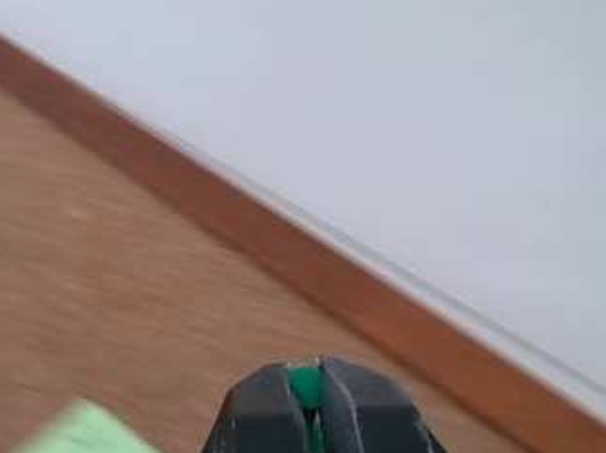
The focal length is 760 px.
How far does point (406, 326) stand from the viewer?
19.3 cm

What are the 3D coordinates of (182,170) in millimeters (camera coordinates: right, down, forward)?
(-36, -17, 229)

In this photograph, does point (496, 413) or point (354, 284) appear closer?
point (496, 413)

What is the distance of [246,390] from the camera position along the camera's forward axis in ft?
0.283

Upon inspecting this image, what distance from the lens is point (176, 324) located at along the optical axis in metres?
0.189

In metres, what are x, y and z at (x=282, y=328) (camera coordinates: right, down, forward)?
(-0.005, 0.026, 0.191)

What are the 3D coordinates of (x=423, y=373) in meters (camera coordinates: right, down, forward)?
(0.029, 0.036, 0.183)

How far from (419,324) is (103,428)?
3.24 inches

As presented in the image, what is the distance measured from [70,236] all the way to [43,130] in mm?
51

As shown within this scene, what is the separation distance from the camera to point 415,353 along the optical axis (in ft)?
0.613

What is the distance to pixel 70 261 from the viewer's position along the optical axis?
0.202m

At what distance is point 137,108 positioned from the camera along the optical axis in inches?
10.38

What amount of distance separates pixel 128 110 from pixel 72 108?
0.067 feet

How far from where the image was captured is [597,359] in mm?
203

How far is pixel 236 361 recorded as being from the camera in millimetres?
182

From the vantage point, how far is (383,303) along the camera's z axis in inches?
7.77

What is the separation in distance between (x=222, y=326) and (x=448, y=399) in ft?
0.189

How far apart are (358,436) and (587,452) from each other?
115mm

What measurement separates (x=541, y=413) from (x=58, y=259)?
12.9 cm
